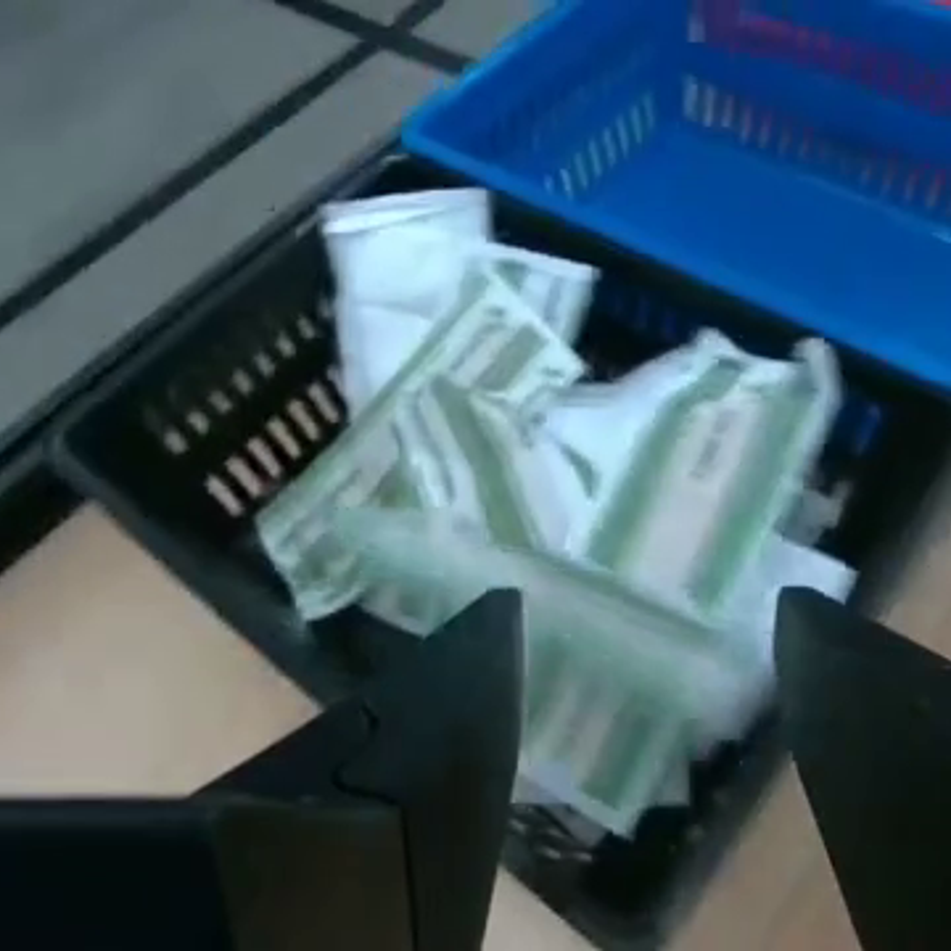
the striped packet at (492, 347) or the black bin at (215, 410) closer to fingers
the striped packet
